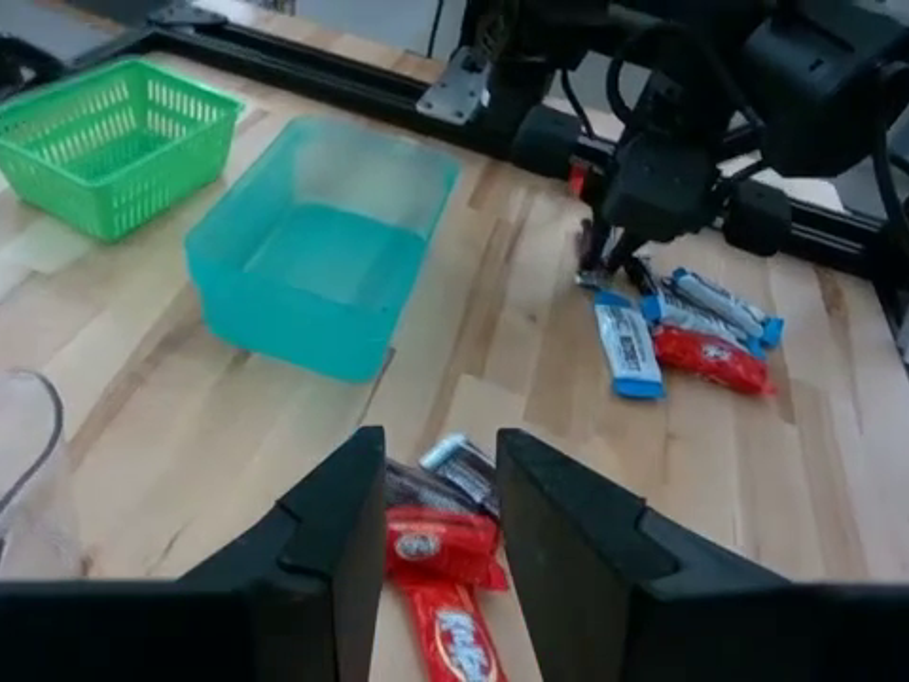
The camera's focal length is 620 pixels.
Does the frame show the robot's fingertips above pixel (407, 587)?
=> yes
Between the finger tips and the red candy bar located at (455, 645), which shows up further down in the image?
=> the red candy bar located at (455, 645)
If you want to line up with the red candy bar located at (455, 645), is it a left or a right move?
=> right
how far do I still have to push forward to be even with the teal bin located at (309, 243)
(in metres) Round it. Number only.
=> 0.35
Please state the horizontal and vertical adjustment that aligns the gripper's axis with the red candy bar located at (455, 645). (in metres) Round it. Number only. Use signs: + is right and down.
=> (0.02, 0.15)
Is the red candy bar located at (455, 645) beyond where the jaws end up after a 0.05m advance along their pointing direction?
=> yes
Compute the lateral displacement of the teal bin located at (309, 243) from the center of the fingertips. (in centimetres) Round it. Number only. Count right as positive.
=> -7
